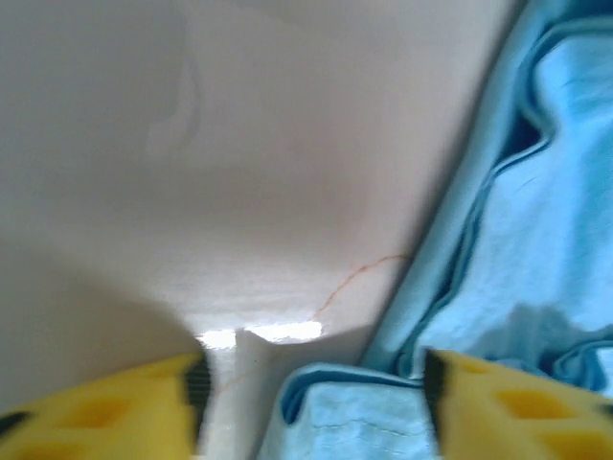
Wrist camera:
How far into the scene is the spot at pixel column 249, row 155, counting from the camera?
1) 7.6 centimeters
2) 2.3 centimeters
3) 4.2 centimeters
1)
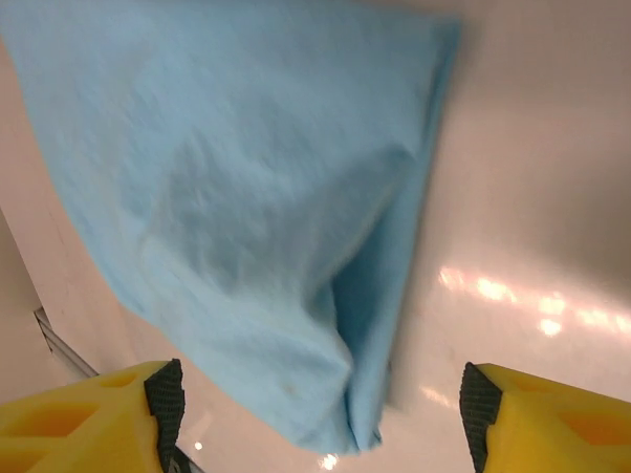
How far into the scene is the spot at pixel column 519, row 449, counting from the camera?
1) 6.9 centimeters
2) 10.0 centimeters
1)
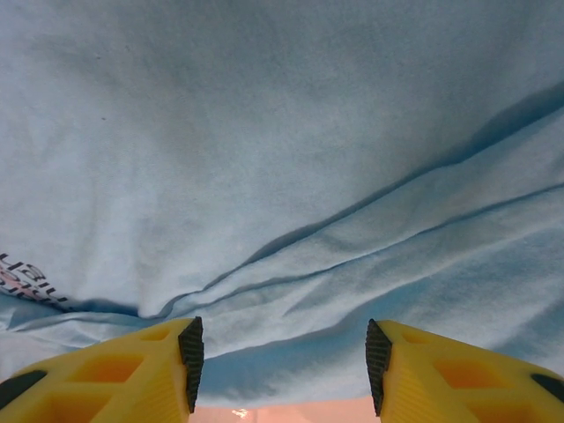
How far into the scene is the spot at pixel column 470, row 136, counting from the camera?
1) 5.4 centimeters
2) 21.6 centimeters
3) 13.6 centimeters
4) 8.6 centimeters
4)
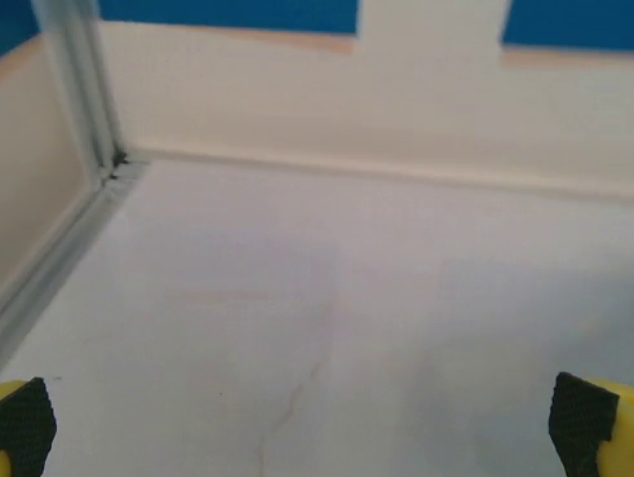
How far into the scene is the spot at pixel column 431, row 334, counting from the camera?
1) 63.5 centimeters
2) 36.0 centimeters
2)
